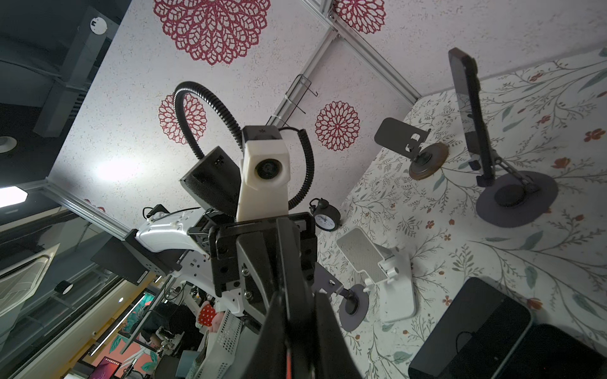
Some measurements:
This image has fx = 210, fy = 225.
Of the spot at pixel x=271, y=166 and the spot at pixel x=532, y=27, the spot at pixel x=271, y=166 is higher.
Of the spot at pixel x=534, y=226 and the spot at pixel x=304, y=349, the spot at pixel x=304, y=349 is higher.
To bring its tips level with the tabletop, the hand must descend 24.6 centimeters.
